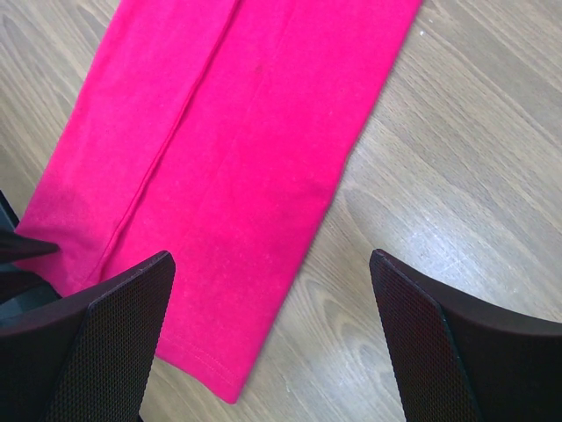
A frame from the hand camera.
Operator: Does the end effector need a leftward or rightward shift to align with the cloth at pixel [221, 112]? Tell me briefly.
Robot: left
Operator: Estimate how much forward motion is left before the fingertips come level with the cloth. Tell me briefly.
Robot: Approx. 16.7 cm.
